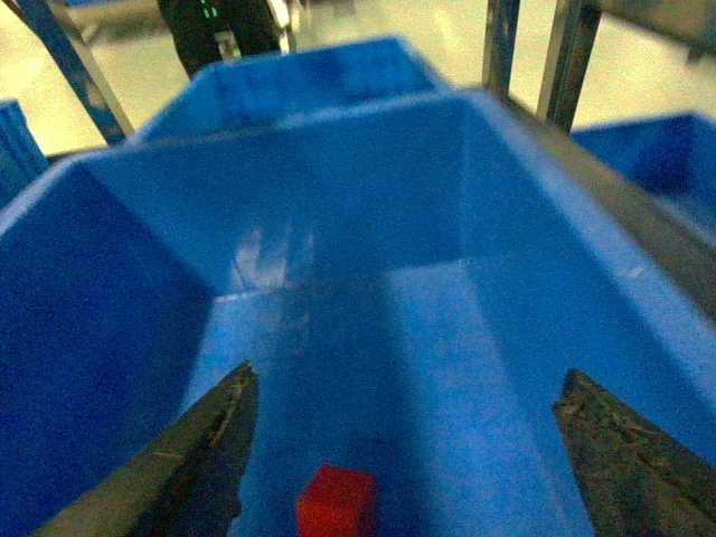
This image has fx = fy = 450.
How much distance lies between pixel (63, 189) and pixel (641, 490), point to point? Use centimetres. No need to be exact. Around 41 centimeters, point to point.
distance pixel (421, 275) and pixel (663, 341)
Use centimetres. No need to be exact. My estimate is 31 centimeters.
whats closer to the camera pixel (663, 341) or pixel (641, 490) That would be pixel (641, 490).
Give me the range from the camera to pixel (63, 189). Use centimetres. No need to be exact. The depth is 35 centimeters.
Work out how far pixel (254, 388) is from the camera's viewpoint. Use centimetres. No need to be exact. About 10 centimeters.
